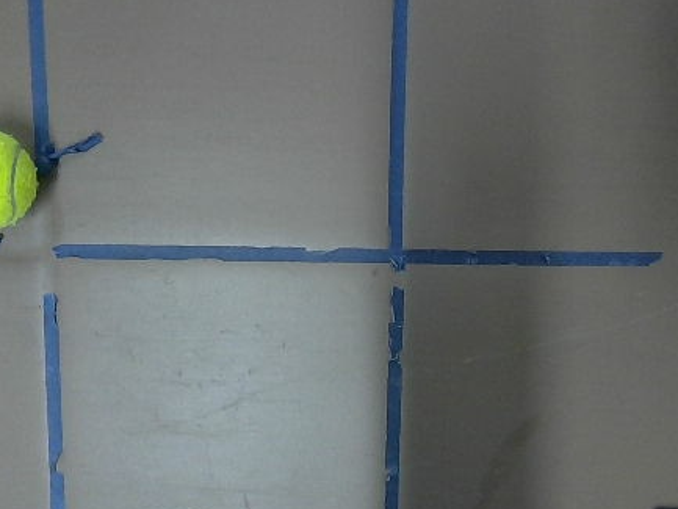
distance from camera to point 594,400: 50.9 cm
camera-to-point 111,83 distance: 49.0 cm
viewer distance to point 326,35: 48.3 cm
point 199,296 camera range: 50.6 cm
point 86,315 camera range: 51.0 cm
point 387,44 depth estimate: 48.2 cm
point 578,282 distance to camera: 49.9 cm
